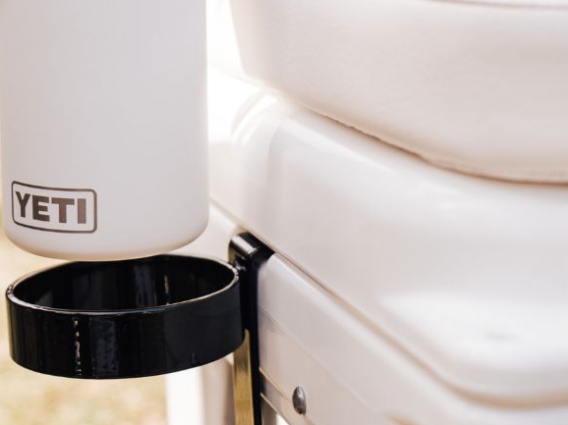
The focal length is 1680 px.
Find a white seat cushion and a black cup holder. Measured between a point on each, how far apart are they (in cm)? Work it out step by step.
White seat cushion: pixel (412, 36), depth ≈ 60.2 cm
Black cup holder: pixel (146, 346), depth ≈ 65.9 cm
Offset across the image ≈ 15.3 cm
Depth offset = 65.9 - 60.2 = 5.7 cm
Total distance = √(offset across the image² + depth offset²) = √(15.3² + 5.7²) = 16.3 cm
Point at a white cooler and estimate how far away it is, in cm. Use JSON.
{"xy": [394, 224], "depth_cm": 60.3}
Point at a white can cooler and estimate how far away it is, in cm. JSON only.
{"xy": [99, 27], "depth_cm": 63.3}
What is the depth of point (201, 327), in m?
0.668
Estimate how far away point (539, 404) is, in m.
0.559
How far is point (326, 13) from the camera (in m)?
0.646
